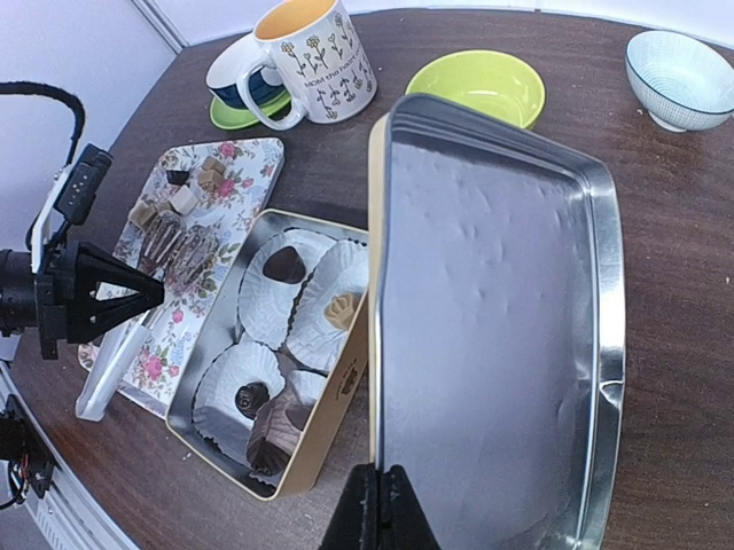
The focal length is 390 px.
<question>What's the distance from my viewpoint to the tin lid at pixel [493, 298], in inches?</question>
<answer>4.2 inches.</answer>
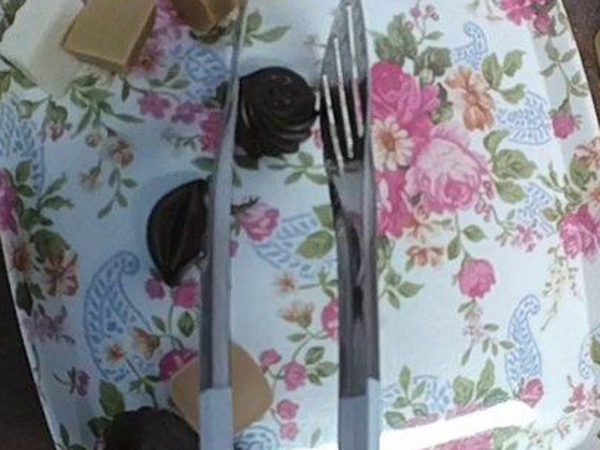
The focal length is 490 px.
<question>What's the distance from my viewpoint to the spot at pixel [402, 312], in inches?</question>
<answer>6.3 inches.</answer>
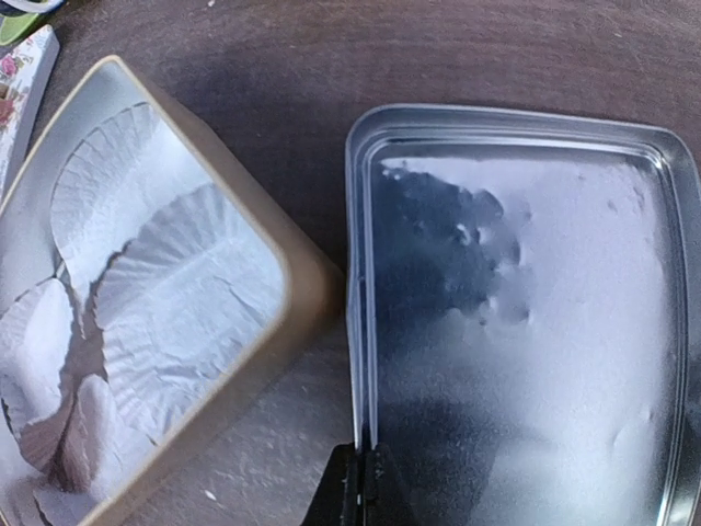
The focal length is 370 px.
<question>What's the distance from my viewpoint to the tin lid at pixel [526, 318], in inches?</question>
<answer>3.8 inches.</answer>
